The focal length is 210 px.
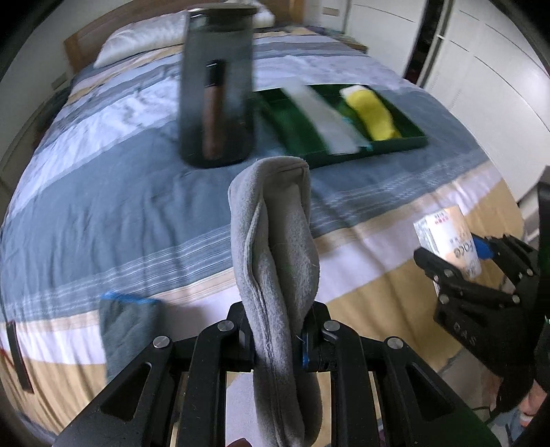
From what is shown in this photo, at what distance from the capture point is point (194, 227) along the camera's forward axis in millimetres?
253

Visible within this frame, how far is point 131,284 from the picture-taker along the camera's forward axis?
0.704 ft

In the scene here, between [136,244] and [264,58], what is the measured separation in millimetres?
714

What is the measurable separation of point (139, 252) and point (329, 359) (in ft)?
0.850

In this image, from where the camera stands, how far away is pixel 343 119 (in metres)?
0.306

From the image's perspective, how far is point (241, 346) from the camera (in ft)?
0.239

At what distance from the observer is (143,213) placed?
0.849 feet

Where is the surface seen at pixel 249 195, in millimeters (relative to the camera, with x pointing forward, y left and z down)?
(96, 13, -17)

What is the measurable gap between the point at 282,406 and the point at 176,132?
430 mm

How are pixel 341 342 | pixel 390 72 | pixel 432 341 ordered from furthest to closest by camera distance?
1. pixel 390 72
2. pixel 432 341
3. pixel 341 342

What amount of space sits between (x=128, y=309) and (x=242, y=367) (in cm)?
17.2

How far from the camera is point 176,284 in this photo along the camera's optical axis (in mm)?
220

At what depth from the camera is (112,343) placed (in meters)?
0.141

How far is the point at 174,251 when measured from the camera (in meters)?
0.237

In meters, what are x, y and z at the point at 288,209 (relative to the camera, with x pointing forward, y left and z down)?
(0.106, -0.006, -0.012)

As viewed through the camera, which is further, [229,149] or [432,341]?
[229,149]

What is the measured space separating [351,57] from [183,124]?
81.4 cm

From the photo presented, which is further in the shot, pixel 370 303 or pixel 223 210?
pixel 223 210

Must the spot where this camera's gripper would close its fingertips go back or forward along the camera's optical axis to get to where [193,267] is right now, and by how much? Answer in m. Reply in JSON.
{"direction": "forward", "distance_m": 0.099}

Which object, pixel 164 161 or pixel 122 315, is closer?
pixel 122 315

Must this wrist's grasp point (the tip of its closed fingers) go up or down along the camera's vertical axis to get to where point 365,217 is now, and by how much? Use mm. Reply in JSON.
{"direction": "up", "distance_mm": 57}

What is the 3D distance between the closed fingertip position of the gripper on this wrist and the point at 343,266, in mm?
133

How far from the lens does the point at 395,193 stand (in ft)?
0.967

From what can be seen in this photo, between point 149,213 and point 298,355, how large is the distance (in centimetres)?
27.5

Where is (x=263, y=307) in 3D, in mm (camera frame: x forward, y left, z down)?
(79, 6, 28)

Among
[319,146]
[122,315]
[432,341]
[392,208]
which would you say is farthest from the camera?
[319,146]

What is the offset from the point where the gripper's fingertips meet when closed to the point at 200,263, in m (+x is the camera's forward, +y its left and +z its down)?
(0.102, 0.088, -0.001)
